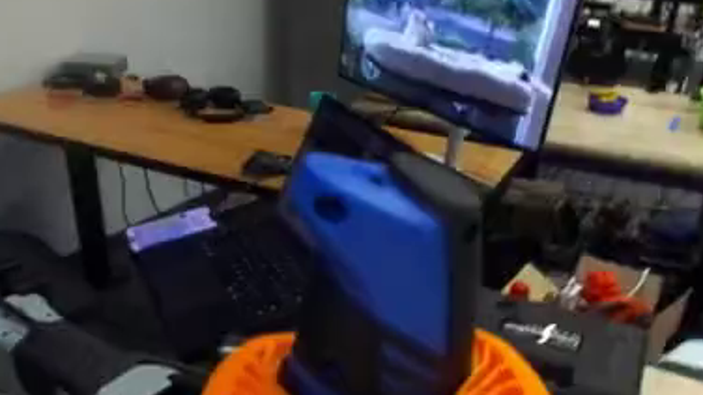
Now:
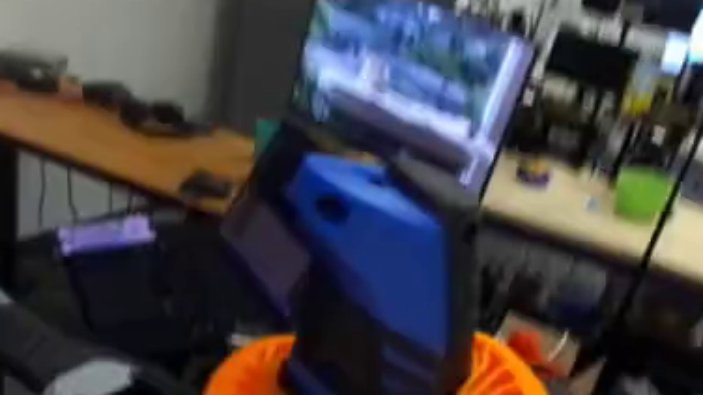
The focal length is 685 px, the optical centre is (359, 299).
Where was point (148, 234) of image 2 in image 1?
[210, 224]
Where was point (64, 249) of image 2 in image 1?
[133, 247]
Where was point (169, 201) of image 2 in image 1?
[235, 184]
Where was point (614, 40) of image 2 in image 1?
out of view
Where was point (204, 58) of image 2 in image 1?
[258, 34]
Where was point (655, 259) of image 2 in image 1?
out of view
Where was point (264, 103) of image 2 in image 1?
[319, 70]
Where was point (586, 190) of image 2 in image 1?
[667, 109]
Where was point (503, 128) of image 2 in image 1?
[558, 66]
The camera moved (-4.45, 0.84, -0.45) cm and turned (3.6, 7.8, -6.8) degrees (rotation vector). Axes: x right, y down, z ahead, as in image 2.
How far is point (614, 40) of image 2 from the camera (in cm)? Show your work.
In image 1: out of view, so can't triangulate
Estimated depth ~ 502.8 cm
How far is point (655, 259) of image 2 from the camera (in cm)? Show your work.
In image 1: out of view, so can't triangulate
Estimated depth ~ 202.0 cm
